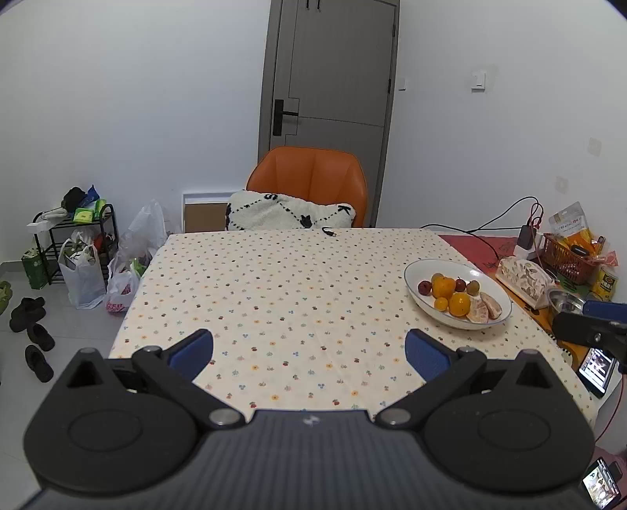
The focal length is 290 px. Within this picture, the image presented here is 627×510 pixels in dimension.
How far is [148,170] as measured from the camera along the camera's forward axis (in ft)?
5.148

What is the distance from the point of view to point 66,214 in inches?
53.50

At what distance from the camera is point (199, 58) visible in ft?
4.383

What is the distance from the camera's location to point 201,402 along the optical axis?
0.064 meters

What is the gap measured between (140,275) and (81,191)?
743 mm

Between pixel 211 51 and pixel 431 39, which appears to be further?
pixel 211 51

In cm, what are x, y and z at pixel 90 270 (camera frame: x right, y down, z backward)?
(-126.8, 4.7, -133.0)

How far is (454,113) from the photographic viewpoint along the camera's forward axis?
46.94 inches

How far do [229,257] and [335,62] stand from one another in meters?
1.616

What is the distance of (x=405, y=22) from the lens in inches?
54.42

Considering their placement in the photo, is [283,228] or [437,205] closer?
[283,228]

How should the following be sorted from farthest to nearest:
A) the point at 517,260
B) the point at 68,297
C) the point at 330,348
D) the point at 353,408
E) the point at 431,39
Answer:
the point at 68,297
the point at 431,39
the point at 517,260
the point at 330,348
the point at 353,408

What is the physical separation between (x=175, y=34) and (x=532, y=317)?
2080mm

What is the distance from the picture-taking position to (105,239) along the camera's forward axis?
4.945ft

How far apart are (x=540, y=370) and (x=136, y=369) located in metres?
0.133

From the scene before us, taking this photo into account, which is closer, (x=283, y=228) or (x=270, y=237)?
(x=270, y=237)

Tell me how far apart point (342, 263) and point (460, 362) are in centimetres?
49.1

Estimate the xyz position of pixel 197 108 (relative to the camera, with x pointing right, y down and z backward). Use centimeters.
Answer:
(-68.0, -92.1, -148.6)

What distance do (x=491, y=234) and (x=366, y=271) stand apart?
85.6 centimetres

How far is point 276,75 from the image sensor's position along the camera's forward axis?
4.920 feet

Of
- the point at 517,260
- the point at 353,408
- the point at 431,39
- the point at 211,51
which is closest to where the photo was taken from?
the point at 353,408

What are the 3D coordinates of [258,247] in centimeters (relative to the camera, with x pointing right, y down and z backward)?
(-10.9, -3.1, -60.7)

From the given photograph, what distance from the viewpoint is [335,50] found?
149.0cm
